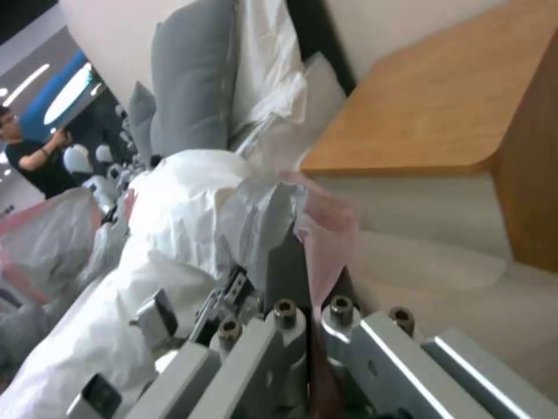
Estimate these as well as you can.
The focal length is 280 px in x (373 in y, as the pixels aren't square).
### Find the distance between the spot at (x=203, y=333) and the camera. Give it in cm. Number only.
28.2

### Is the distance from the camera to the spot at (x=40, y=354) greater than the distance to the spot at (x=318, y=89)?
no

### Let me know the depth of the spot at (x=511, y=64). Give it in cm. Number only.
38.0

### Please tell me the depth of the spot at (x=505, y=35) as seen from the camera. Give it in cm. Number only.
43.0

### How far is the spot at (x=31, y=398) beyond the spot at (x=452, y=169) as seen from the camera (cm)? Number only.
15.8

